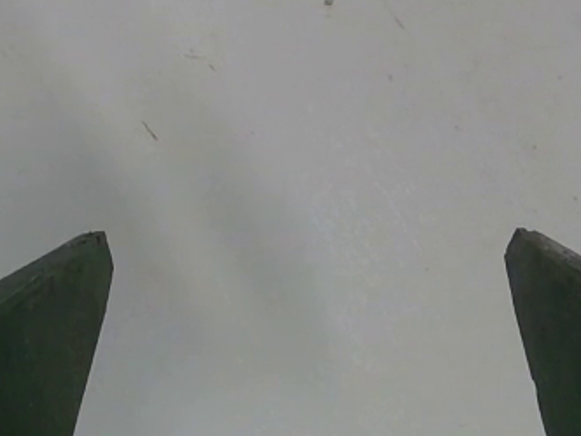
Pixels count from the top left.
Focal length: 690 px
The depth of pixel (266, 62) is 31.2cm.
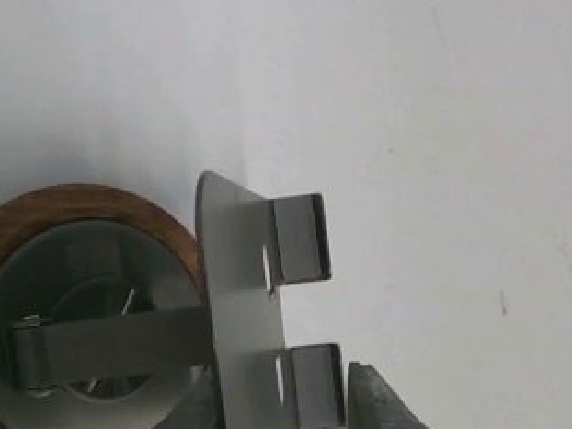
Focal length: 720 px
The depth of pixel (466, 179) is 28.8cm.
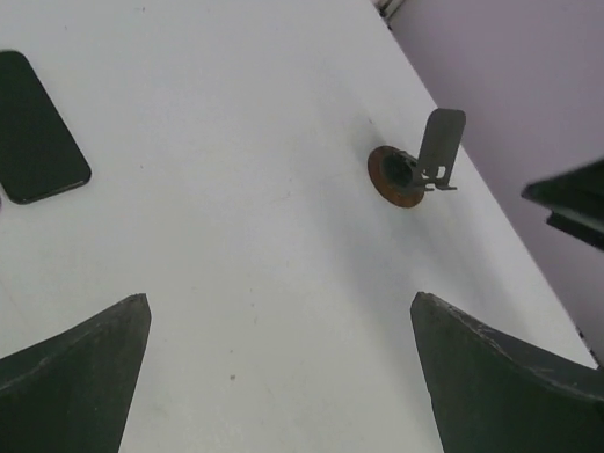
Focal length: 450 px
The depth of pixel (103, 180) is 41.1cm.
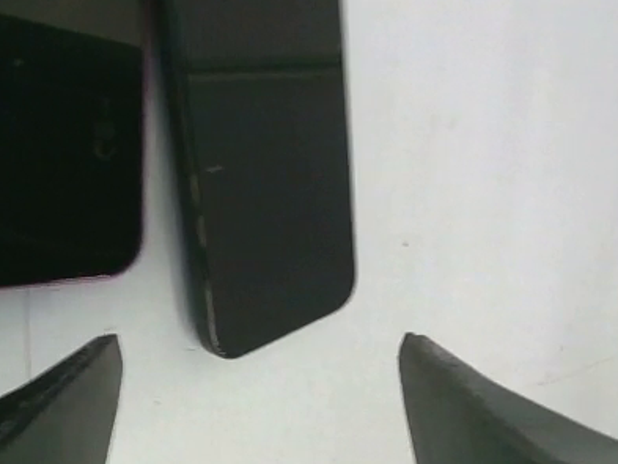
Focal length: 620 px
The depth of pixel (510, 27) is 30.0cm.
